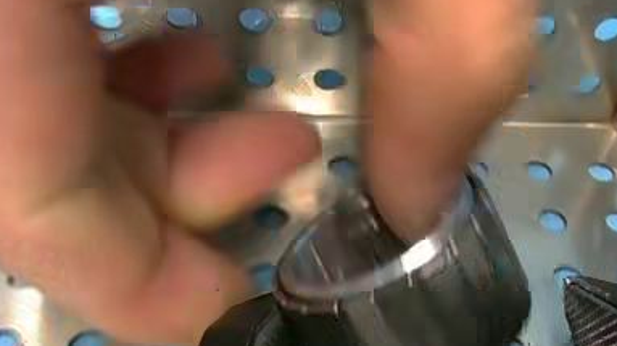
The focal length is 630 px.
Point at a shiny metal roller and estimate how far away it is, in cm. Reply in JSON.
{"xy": [400, 322], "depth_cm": 8.9}
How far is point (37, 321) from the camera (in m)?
0.121
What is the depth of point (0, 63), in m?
0.070
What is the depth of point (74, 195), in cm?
8.0
